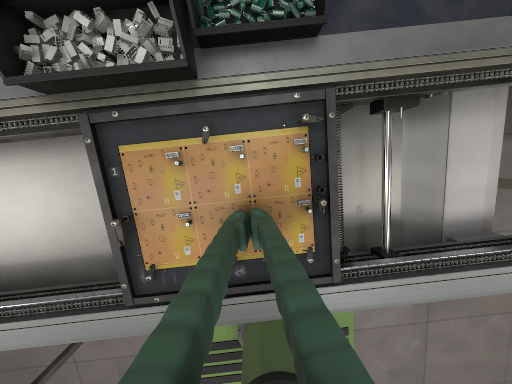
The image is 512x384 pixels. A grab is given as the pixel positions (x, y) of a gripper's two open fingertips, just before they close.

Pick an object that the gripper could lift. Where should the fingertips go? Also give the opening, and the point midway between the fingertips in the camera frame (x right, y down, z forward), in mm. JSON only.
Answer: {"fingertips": [[188, 144], [225, 127]], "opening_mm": 49, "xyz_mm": [-60, -69, 222]}

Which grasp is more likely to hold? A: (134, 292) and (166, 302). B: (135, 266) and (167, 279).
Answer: B

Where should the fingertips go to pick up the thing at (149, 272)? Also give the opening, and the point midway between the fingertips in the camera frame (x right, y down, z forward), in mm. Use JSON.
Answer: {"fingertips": [[139, 267], [164, 276]], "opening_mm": 35, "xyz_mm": [-143, 110, 251]}

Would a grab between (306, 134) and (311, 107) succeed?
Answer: Yes

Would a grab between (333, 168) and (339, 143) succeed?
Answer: No

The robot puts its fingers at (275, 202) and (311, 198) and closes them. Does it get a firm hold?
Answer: No

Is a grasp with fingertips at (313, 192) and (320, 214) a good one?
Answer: Yes

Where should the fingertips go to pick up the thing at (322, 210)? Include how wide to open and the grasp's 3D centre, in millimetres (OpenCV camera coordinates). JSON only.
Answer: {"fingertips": [[312, 186], [324, 219]], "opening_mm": 47, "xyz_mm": [80, 14, 235]}

